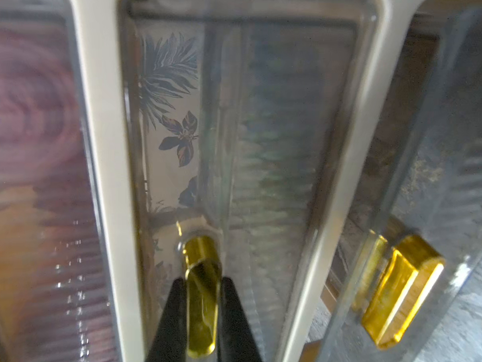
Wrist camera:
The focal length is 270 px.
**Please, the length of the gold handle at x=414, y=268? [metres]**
0.046 m.

